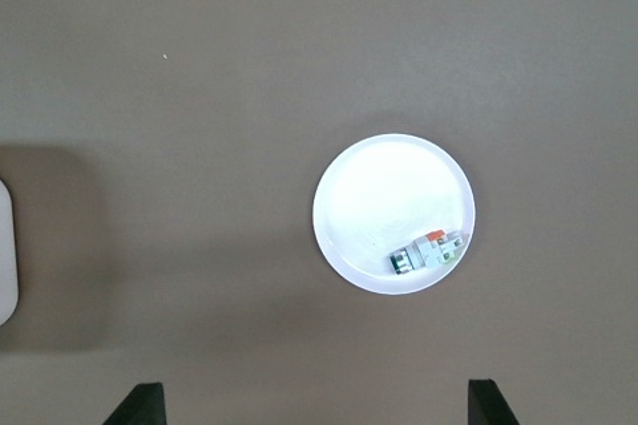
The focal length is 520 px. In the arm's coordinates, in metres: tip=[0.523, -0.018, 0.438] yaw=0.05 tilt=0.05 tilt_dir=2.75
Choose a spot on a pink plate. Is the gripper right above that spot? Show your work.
Pink plate: pixel (367, 194)
Where the gripper would land: (357, 220)
Error right in the image ≈ 0.012 m
Error up in the image ≈ 0.029 m
Image right, in the arm's axes = (cos(yaw), sin(yaw)) = (cos(0.05), sin(0.05)) = (0.999, 0.050)
Image up, in the arm's axes = (-sin(yaw), cos(yaw)) = (-0.050, 0.999)
Move = error right × image right + error up × image up = 0.012 × (0.999, 0.050) + 0.029 × (-0.050, 0.999) = (0.011, 0.030) m
Target = tip + move = (0.523, -0.018) + (0.011, 0.030) = (0.534, 0.012) m
Distance to move = √(0.011² + 0.030²) = 0.032 m
Lined up (within 0.02 m)? 0.032 ≥ 0.02, so no
